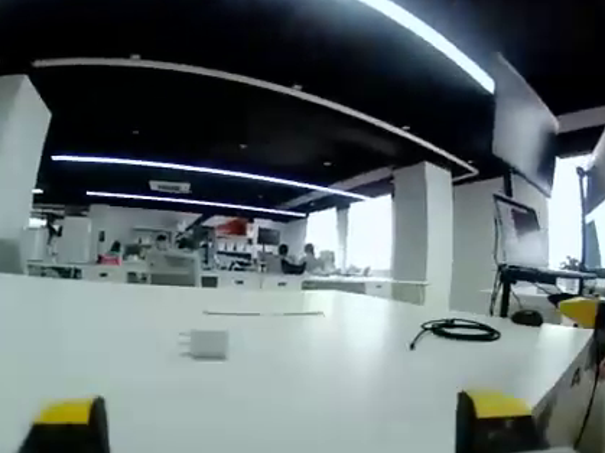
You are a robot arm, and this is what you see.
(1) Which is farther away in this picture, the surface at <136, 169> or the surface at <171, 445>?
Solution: The surface at <136, 169>.
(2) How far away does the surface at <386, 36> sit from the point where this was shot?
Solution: 2.30 m.
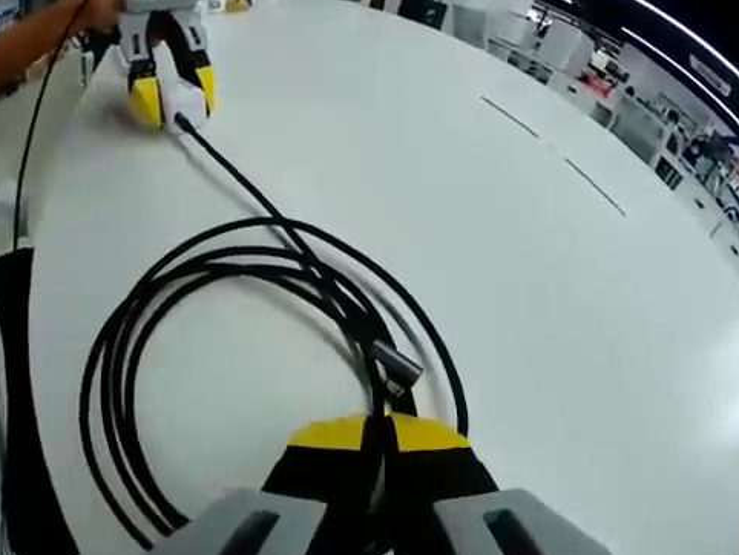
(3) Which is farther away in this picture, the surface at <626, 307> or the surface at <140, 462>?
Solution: The surface at <626, 307>.
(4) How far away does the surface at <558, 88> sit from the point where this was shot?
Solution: 1.78 m.
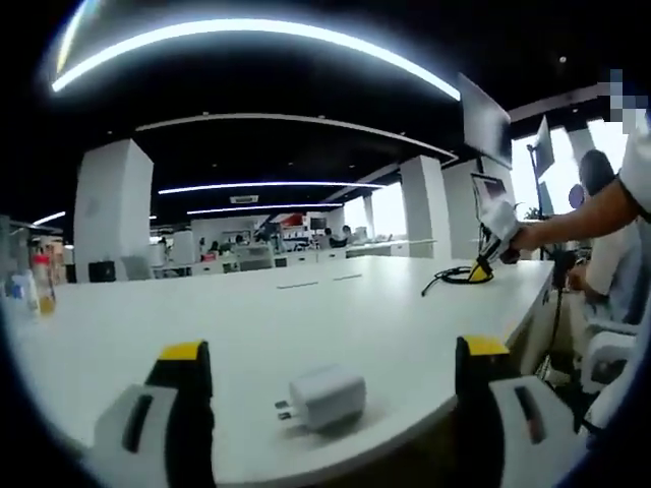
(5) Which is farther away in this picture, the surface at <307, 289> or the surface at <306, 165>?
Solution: The surface at <306, 165>.
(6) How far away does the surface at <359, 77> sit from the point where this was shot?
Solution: 2.09 m.
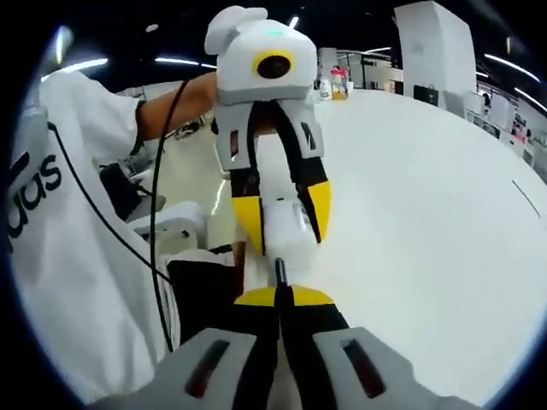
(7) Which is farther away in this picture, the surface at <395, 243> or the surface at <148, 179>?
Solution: The surface at <148, 179>.
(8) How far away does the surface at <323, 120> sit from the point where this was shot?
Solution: 0.48 m.
